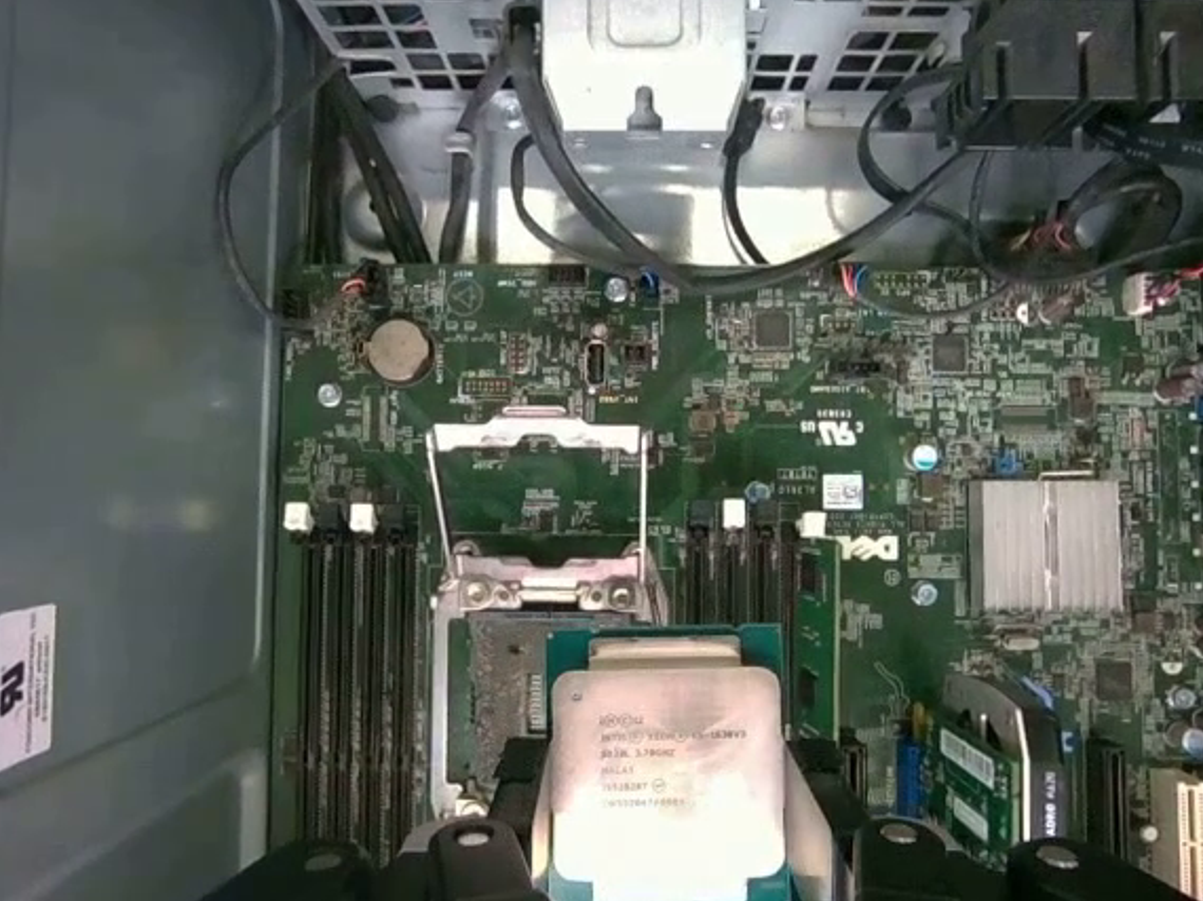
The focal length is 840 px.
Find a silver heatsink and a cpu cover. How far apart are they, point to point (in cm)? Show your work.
Silver heatsink: at (1045, 543), depth: about 26.0 cm
Cpu cover: at (539, 490), depth: about 27.4 cm
Difference in the image plane: about 16.0 cm
Depth difference = 27.4 - 26.0 = 1.4 cm
Straight-line distance = sqrt(difference in the image plane^2 + depth difference^2) = sqrt(16.0^2 + 1.4^2) = 16.1 cm
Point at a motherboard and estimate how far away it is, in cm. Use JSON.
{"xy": [942, 416], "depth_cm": 27.4}
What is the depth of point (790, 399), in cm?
27.5
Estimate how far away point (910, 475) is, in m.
0.27
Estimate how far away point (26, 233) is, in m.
0.16
